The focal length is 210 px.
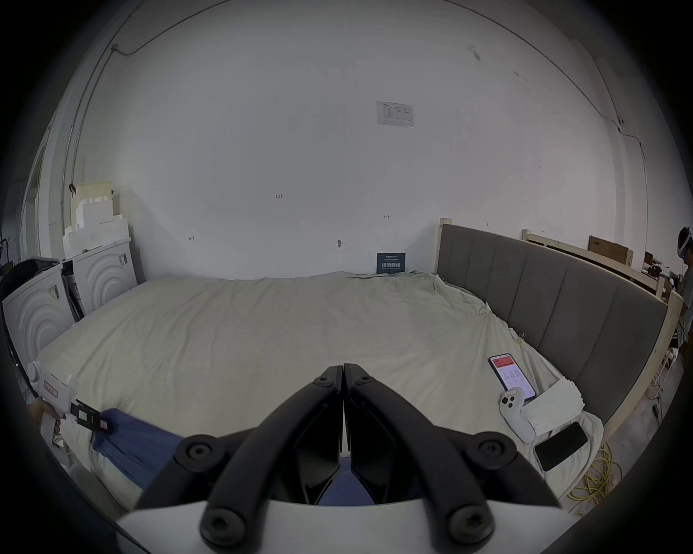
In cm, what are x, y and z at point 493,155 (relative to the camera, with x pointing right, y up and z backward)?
(100.7, 83.4, -100.2)

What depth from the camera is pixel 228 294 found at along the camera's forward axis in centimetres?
86.4

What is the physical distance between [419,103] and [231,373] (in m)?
1.56

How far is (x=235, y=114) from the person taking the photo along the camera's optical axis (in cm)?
85.4

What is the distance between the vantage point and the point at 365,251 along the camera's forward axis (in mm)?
1182

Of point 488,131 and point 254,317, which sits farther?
point 488,131

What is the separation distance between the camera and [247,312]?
0.72 m

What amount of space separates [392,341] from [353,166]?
0.93 metres

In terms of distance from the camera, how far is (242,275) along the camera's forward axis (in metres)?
1.18

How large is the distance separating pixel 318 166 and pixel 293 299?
2.389ft

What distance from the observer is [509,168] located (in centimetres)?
102.7

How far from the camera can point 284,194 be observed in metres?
1.05

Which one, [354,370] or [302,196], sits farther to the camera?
[302,196]

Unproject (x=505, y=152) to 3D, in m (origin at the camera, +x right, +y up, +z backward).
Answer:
(1.132, 0.892, -0.989)

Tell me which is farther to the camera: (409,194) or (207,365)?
(409,194)

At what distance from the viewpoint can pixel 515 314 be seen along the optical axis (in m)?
0.50

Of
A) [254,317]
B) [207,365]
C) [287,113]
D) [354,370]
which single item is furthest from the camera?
[287,113]

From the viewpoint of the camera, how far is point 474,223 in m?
1.16

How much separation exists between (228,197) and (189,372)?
1005 mm

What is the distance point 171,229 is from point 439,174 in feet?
5.86

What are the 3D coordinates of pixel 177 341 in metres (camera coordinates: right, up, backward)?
(-0.548, -0.207, -0.493)

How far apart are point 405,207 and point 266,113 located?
1.00 meters

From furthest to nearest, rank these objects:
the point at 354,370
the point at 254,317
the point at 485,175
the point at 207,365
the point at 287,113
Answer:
the point at 485,175 > the point at 287,113 > the point at 254,317 > the point at 207,365 > the point at 354,370
